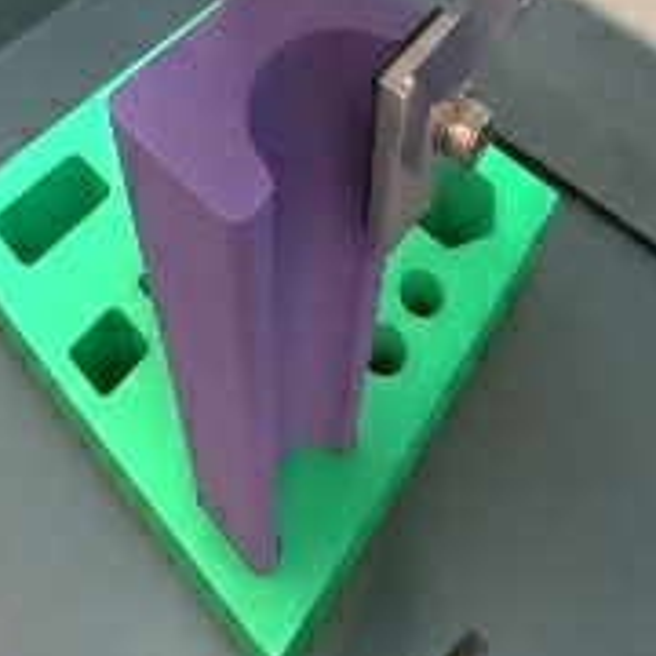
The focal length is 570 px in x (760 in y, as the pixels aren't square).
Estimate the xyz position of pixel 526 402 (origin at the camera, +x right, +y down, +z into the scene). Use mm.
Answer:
(106, 29, 310)

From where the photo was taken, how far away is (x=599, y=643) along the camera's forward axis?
0.865ft

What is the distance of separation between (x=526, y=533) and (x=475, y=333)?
0.254ft

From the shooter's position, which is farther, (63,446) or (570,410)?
(570,410)

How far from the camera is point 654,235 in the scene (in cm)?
35.6

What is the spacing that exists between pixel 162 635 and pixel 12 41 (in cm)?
34.3

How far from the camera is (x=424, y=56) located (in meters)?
0.105

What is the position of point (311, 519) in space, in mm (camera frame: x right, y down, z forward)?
(-7, 55, 225)

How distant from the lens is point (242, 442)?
149 mm

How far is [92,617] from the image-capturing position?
0.817 feet

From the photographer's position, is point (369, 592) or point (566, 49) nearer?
point (369, 592)

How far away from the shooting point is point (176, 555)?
24.1cm

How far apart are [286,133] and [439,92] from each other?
0.119 ft

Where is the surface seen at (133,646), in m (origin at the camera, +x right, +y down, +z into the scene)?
(-0.083, 0.102, 0.246)

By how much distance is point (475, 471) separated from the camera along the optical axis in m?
0.292

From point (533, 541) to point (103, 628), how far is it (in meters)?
0.198

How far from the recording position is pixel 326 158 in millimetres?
137

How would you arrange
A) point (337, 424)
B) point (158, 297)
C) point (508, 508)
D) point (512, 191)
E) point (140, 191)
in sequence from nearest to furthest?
point (140, 191) → point (158, 297) → point (337, 424) → point (508, 508) → point (512, 191)

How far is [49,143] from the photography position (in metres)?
0.295

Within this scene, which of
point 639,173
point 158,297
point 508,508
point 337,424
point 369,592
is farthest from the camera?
point 639,173

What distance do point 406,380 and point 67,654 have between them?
169 millimetres

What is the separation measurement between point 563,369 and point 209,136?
269mm

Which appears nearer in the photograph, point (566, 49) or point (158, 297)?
point (158, 297)
